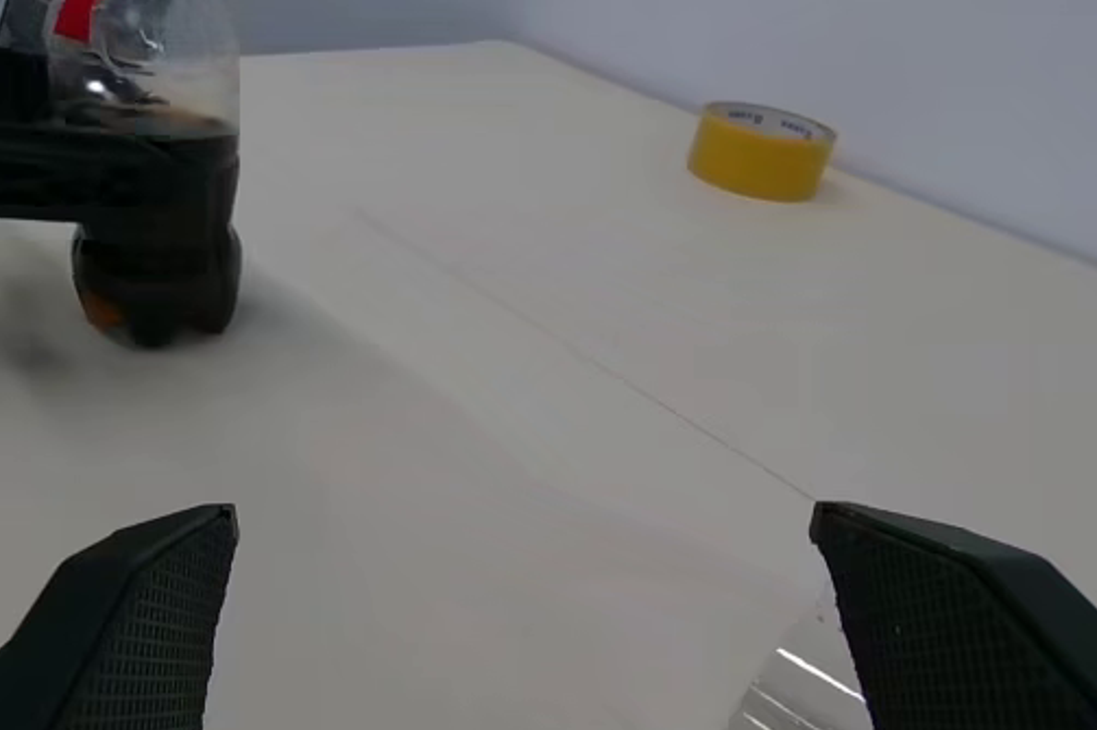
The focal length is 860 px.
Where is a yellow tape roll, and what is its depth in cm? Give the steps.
Pixel: (762, 153)
Endpoints: (696, 133), (822, 170)
Size in pixels = sqrt((822 - 696)^2 + (170 - 133)^2) = 131 px
Real size ≈ 8.2 cm
Depth = focal length * real size / size in pixels = 860 * 8.2 / 131 = 53.8 cm
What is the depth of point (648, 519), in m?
0.274
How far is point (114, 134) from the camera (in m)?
0.261
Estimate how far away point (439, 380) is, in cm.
32.5
